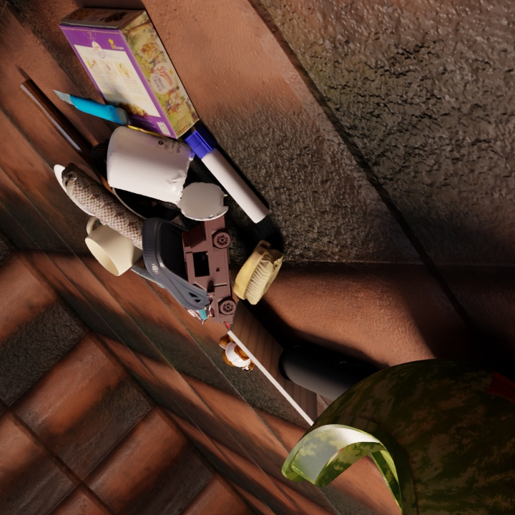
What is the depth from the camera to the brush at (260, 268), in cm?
91.1
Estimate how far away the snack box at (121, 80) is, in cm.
77.6
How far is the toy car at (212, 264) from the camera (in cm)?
90.2
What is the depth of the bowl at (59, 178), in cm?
114.8
